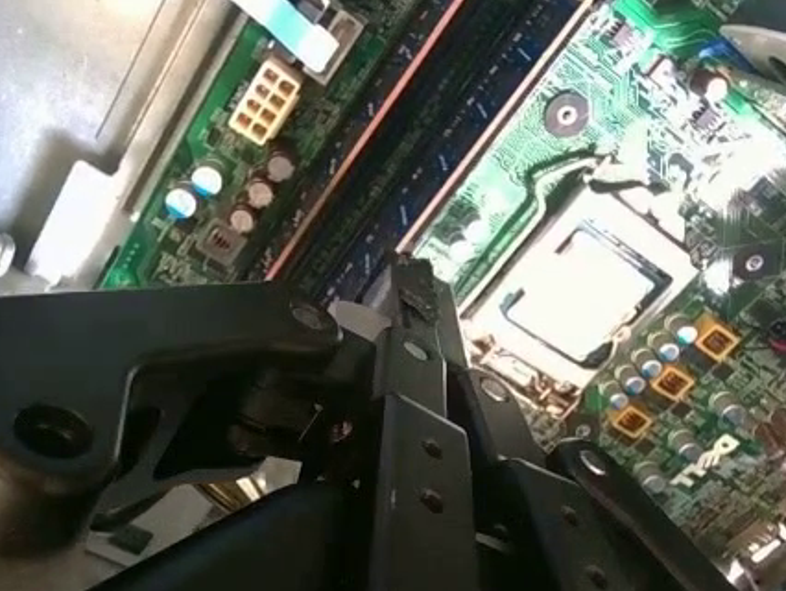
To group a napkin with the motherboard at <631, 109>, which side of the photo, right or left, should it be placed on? Right.
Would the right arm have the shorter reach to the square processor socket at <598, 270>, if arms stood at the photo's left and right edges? Yes.
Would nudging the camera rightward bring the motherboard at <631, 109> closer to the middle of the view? Yes.
